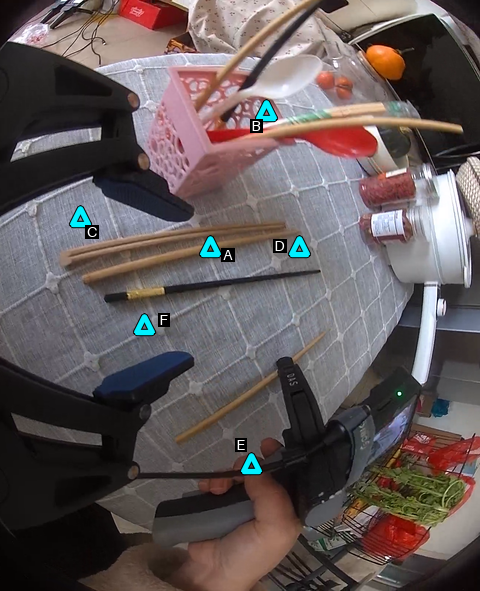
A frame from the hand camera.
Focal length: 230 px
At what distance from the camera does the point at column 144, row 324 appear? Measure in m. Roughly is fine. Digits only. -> 0.18
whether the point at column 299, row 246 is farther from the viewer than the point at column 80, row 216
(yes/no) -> Yes.
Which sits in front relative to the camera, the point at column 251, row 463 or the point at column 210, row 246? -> point at column 251, row 463
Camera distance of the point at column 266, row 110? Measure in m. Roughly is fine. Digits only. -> 0.13
